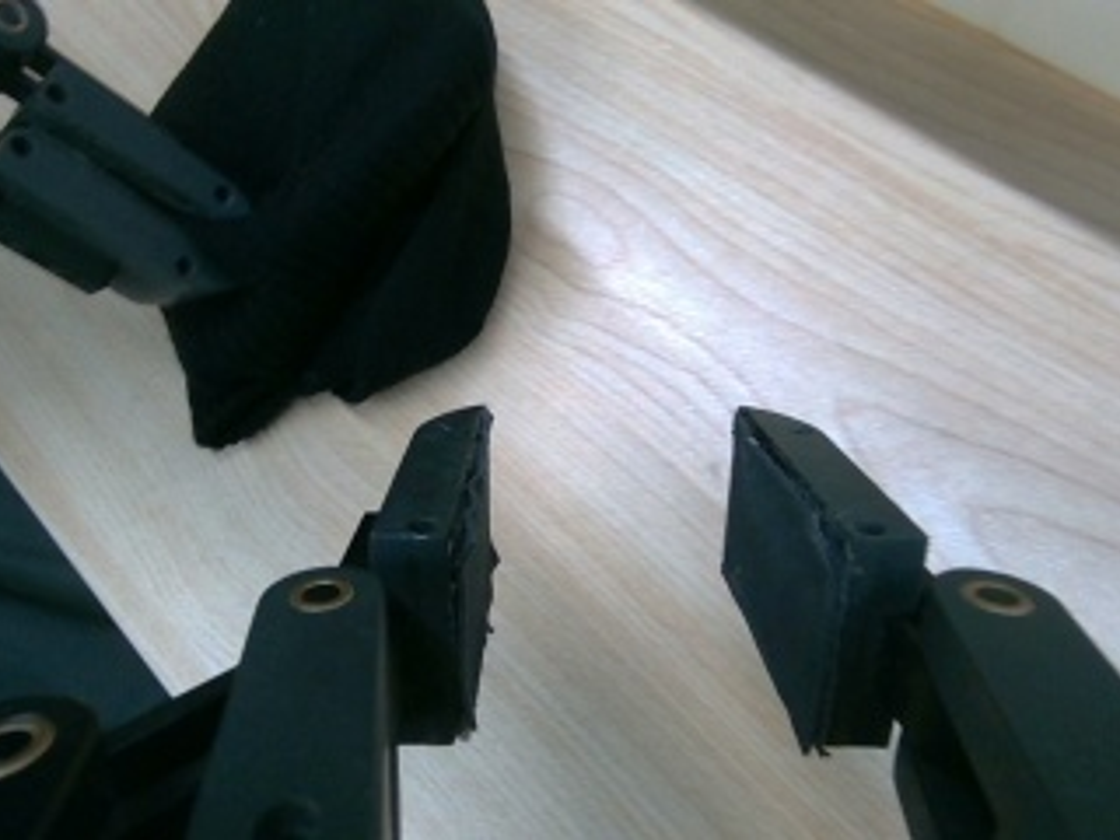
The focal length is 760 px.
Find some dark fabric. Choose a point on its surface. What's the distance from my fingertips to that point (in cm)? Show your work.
Where the fingertips would meet: pixel (604, 463), depth ≈ 11.2 cm
Dark fabric: pixel (327, 99), depth ≈ 15.4 cm
Ahead = object depth - fingertip depth = 15.4 - 11.2 = 4.2 cm
Right of the fingertips ≈ -5.3 cm
Down from the fingertips ≈ -7.1 cm
Straight-line distance = √(ahead² + right² + down²) = √(4.2² + (-5.3)² + (-7.1)²) = 9.8 cm
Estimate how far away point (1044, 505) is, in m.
0.131
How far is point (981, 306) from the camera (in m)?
0.140
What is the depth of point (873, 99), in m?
0.154
